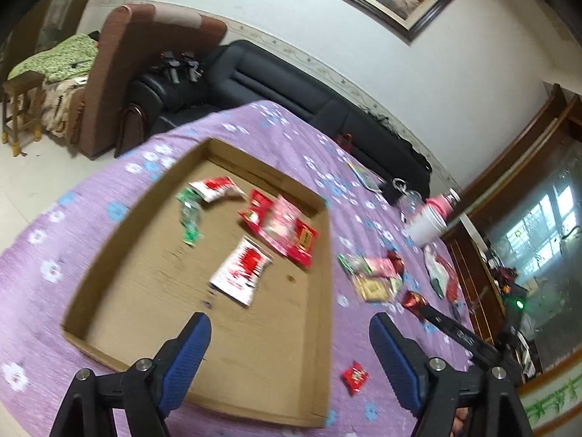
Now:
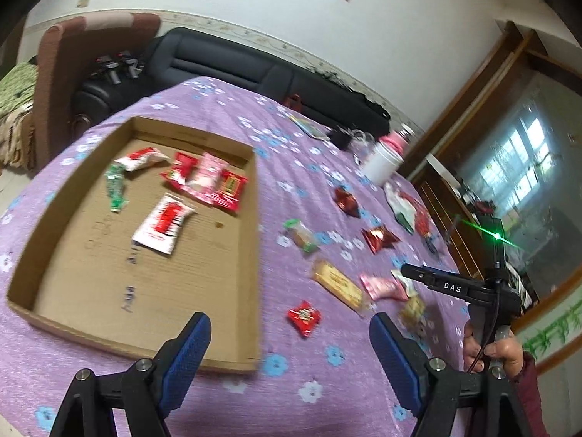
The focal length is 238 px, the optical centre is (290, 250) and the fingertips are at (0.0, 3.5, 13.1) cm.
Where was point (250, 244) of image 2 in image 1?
[320, 303]
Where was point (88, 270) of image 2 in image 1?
[157, 307]
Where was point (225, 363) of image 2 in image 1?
[292, 418]
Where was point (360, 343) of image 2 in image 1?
[391, 402]
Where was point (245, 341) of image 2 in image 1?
[309, 397]
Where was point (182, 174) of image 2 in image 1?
[259, 217]
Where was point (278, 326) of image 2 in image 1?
[333, 383]
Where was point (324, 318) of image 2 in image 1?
[368, 378]
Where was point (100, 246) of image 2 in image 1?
[172, 281]
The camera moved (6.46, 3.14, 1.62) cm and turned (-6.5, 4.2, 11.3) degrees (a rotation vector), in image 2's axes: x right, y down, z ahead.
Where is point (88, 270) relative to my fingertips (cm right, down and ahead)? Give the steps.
Match in image 1: (157, 307)
Lens distortion: too large to triangulate
Estimated depth ≈ 15.0 cm
Right of the camera ≈ -17.7 cm
Down from the camera ≈ 1.7 cm
From the fingertips = (right, down, depth) − fingertips = (-17.7, 1.7, 15.0) − (0.0, 3.5, 13.1) = (-17.7, -1.8, 1.9) cm
Between the fingers? no
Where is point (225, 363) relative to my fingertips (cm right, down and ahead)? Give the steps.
Match in image 1: (292, 418)
Lens distortion: too large to triangulate
Estimated depth ≈ 14.1 cm
Right of the camera ≈ -4.3 cm
Down from the camera ≈ 7.5 cm
From the fingertips = (right, down, depth) − fingertips = (-4.3, 7.5, 14.1) − (0.0, 3.5, 13.1) = (-4.3, 4.0, 1.0) cm
Between the fingers? no
